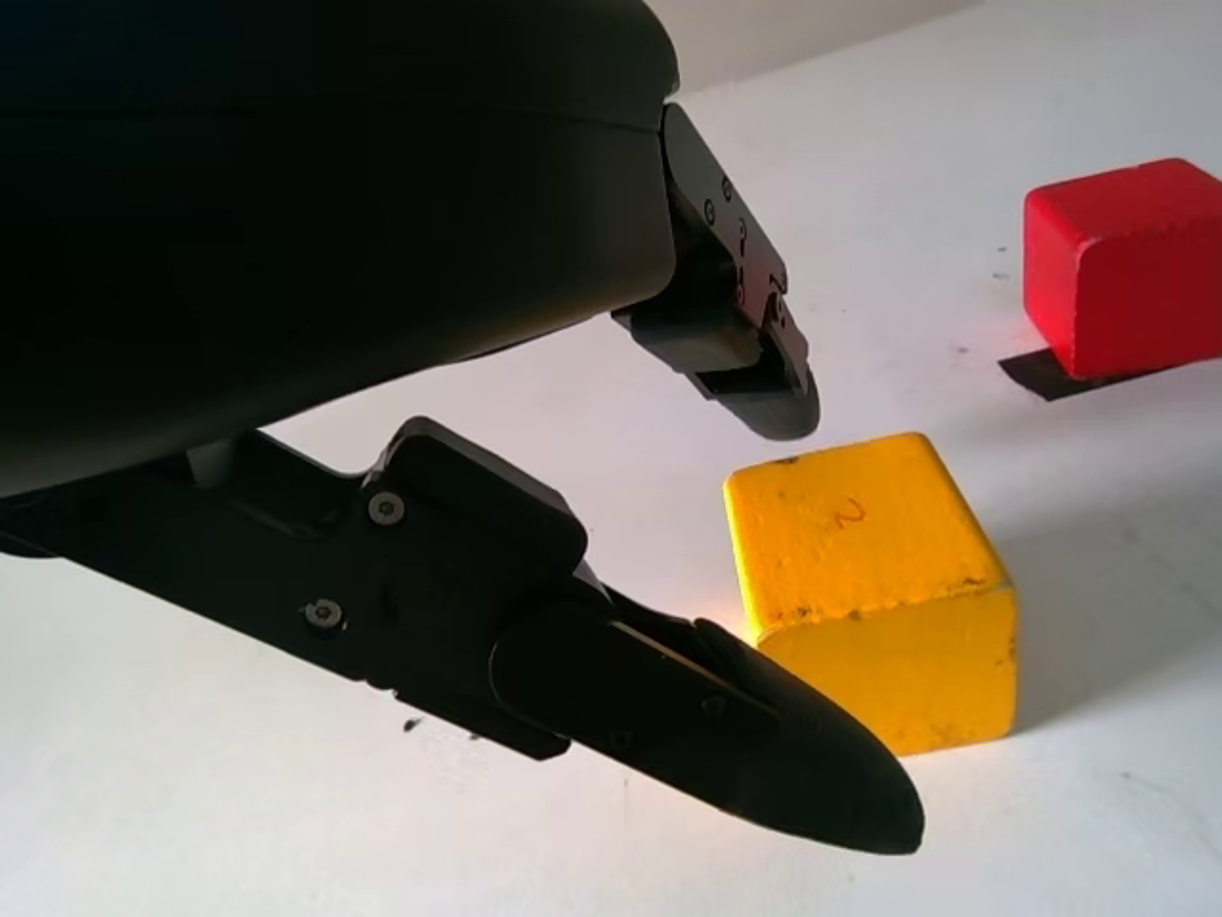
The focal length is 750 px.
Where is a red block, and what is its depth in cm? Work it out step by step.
Position in the image: (1121, 285)
Opposite edges: (1123, 170), (1123, 371)
Size in pixels = 371 - 170 = 201 px
Real size ≈ 6.1 cm
Depth = focal length × real size / size in pixels = 750 × 6.1 / 201 = 22.8 cm
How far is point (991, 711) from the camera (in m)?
0.146
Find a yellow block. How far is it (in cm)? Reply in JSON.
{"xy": [881, 597], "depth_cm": 12.9}
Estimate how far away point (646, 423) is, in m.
0.282
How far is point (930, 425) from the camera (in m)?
0.238
